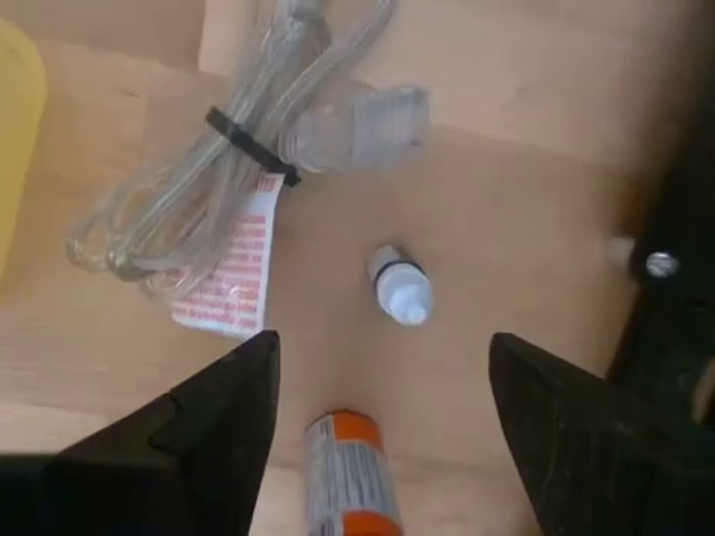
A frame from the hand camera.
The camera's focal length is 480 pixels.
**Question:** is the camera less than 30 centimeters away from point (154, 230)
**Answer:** yes

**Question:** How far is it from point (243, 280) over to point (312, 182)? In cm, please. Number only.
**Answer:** 4.7

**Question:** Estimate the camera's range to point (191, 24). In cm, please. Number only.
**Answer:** 15.8

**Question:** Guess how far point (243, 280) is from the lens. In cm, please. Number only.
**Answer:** 15.4

